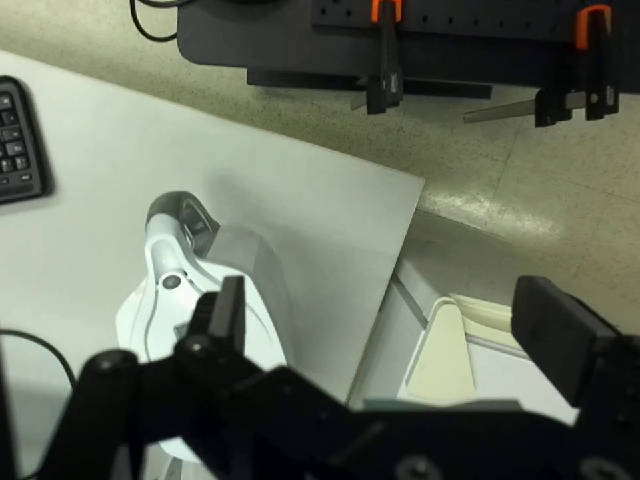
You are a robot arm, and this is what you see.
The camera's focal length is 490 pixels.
Prompt: Let me know the depth of the surface at (380,97).
Response: 54.1 centimeters

Prompt: Is the surface at (519,373) in front of the surface at (113,77), as seen from the camera?
Response: Yep

Prompt: Find the real distance, not the image one, between the surface at (104,195) and the surface at (380,97).
Response: 37.9 centimeters

